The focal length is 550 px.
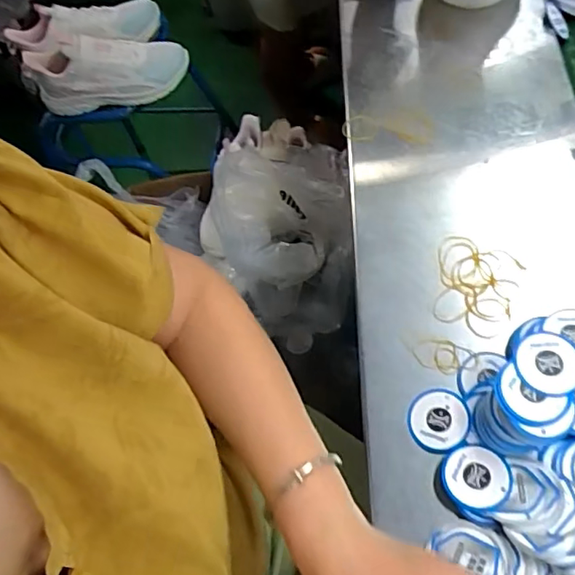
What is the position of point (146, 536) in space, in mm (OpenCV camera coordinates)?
(-77, 136, 299)

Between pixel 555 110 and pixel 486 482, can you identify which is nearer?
pixel 486 482

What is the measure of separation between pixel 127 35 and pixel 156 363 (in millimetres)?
868

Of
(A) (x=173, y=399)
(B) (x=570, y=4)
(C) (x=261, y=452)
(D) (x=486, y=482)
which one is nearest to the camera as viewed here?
(A) (x=173, y=399)

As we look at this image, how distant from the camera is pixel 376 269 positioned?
524 mm

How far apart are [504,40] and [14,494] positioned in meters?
0.65

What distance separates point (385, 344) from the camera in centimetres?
48.8

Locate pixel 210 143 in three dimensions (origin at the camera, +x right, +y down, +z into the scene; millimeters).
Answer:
(-201, -377, 1434)

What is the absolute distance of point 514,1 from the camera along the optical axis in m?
0.65

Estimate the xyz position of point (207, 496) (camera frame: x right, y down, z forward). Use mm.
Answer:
(-49, 126, 332)

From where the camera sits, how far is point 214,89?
1.39 m

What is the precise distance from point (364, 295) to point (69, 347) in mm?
304

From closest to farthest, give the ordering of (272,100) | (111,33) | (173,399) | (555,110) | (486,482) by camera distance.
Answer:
(173,399) → (486,482) → (555,110) → (111,33) → (272,100)

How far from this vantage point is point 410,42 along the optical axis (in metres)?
0.64

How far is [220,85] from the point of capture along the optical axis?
4.539 feet

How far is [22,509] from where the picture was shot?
0.872 feet

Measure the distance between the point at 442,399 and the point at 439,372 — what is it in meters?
0.03

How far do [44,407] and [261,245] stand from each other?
585 millimetres

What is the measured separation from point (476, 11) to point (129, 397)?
23.84 inches

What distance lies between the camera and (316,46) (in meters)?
1.56

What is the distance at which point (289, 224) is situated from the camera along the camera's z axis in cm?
87.6

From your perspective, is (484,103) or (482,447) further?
(484,103)
